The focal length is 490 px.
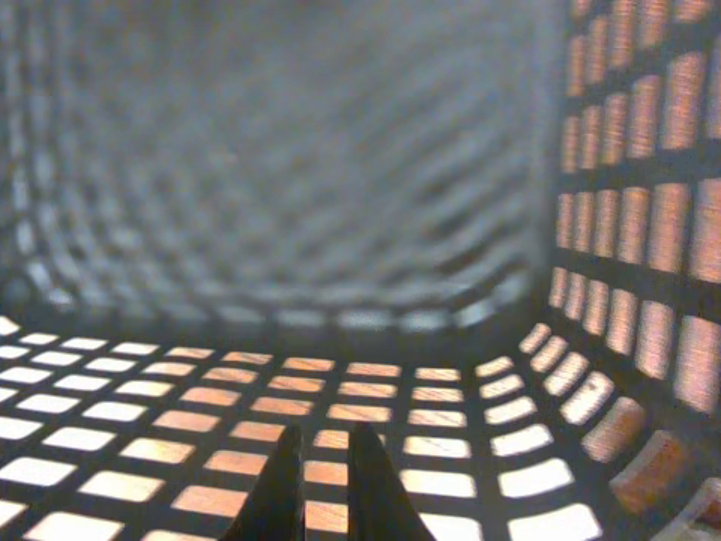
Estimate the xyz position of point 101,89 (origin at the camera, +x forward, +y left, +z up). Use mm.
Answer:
(297, 163, 114)

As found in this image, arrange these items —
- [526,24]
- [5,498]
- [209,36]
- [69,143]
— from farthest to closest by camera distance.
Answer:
[69,143] → [209,36] → [526,24] → [5,498]

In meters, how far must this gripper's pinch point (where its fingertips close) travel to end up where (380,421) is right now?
0.129

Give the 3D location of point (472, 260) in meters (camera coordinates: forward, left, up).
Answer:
(0.273, -0.061, 0.005)

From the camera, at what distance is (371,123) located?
27.3 cm

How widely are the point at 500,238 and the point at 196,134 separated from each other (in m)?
0.189

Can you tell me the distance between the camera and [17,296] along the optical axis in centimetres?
32.4

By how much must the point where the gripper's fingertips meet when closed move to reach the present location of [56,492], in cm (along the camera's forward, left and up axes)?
(7.5, 10.5, -4.6)

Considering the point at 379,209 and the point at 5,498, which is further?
the point at 379,209

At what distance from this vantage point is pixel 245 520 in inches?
2.39

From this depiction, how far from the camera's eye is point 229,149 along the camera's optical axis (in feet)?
0.945

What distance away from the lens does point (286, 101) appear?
27.9 cm

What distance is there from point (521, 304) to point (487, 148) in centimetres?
8.6

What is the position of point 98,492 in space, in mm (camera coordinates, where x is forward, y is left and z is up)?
(171, 95, -81)

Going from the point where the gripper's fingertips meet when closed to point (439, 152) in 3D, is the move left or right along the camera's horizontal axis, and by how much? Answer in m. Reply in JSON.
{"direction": "right", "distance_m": 0.048}

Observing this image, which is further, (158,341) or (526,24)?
(158,341)

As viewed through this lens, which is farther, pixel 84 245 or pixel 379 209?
pixel 84 245

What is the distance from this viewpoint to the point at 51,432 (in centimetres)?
20.4

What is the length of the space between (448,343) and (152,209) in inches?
7.83

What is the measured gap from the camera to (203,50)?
282 mm

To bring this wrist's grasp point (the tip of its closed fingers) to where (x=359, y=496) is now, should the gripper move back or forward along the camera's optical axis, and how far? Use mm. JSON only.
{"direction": "back", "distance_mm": 25}

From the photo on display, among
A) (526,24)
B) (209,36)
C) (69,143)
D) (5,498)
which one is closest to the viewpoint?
(5,498)

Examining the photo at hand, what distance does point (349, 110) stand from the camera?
0.274m

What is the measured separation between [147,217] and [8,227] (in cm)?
10.9

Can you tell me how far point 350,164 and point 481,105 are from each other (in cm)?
7.6

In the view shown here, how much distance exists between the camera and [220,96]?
11.22 inches

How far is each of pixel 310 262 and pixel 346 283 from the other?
0.081 ft
